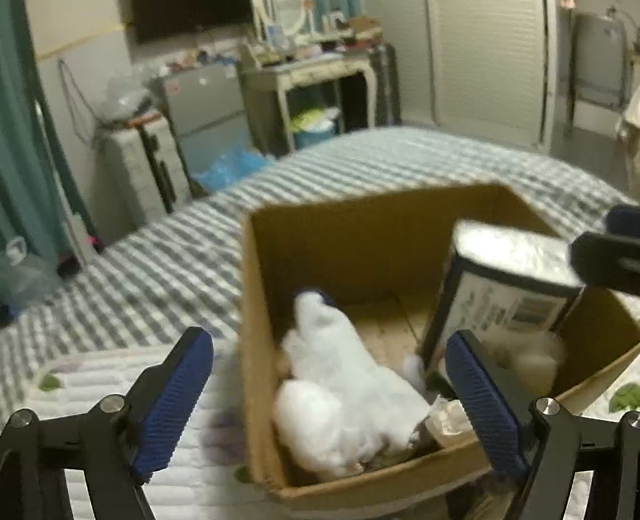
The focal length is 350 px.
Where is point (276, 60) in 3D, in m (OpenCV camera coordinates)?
(-0.253, -1.129, 1.751)

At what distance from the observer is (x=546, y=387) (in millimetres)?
170

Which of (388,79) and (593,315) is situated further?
(388,79)

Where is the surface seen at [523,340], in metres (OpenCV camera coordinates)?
(0.124, 0.051, 0.185)

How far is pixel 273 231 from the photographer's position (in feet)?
0.813

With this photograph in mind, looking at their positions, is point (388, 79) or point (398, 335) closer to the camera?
point (398, 335)

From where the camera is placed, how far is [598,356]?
172 mm

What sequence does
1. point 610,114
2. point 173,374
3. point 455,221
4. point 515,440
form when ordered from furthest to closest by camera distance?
point 610,114
point 455,221
point 173,374
point 515,440

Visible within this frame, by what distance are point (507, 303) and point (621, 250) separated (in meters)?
0.096

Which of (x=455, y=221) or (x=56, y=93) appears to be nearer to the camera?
(x=455, y=221)

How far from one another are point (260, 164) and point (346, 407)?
134.4cm

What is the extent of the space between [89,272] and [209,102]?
141.1 cm

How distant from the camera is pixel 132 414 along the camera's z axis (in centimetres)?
6.9

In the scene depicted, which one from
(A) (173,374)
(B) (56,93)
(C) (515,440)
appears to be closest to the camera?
(C) (515,440)

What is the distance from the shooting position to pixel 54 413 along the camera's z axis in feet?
0.712

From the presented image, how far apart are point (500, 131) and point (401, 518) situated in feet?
7.744

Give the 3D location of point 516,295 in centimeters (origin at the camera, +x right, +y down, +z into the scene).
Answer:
(10.8, 2.1, 17.2)

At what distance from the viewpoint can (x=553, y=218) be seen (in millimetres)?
367

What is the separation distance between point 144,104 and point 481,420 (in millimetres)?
1692

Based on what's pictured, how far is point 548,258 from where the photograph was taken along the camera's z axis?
17.2cm

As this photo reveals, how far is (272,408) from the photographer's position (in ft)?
0.540

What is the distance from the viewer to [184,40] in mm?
1575

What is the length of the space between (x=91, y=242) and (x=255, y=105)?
1.239 meters
